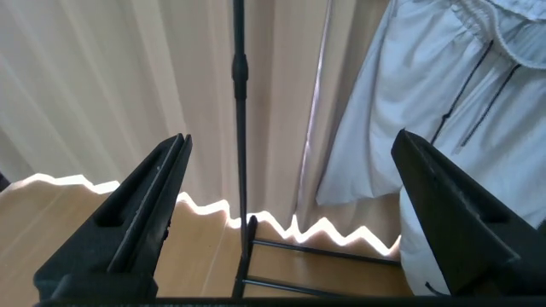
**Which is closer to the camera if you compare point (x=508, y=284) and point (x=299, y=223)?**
Point (x=508, y=284).

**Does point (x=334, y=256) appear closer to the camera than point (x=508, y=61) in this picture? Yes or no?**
No.

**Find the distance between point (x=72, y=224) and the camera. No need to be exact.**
About 1.24 m.

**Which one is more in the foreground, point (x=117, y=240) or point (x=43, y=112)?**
Point (x=117, y=240).

